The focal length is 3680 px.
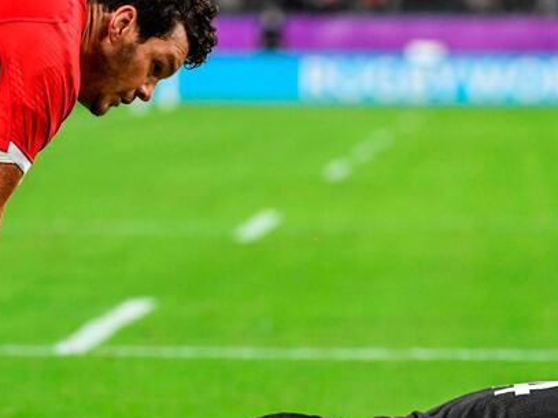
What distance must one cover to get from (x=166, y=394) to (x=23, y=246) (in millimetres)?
14781

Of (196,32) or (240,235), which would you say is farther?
(240,235)

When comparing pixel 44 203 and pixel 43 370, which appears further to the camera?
pixel 44 203

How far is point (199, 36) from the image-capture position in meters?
11.6

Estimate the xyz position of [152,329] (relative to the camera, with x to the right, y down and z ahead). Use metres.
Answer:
(-0.89, 0.85, 25.88)

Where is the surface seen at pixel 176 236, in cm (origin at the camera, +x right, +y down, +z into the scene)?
(-105, 28, 3742)

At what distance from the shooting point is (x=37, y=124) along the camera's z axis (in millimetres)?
10602

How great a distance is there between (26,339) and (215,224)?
1462cm

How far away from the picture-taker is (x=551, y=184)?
4831cm

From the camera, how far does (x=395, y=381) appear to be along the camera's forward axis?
22.0 m

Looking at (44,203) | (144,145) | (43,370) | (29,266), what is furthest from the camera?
(144,145)

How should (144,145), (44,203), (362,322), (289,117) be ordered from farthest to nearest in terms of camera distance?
1. (289,117)
2. (144,145)
3. (44,203)
4. (362,322)

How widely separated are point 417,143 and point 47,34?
52416 millimetres

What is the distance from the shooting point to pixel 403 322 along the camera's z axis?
26621mm

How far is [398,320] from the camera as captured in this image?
88.2ft

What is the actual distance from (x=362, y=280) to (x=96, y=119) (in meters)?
43.2

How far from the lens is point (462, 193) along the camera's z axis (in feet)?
150

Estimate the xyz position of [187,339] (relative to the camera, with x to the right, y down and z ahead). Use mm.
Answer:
(-628, 890, 25125)

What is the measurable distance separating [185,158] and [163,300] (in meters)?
27.4

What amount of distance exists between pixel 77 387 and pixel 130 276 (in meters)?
10.1

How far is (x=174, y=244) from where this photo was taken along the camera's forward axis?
36017mm

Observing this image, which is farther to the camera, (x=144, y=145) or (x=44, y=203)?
(x=144, y=145)

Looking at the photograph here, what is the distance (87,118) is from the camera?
77.2m
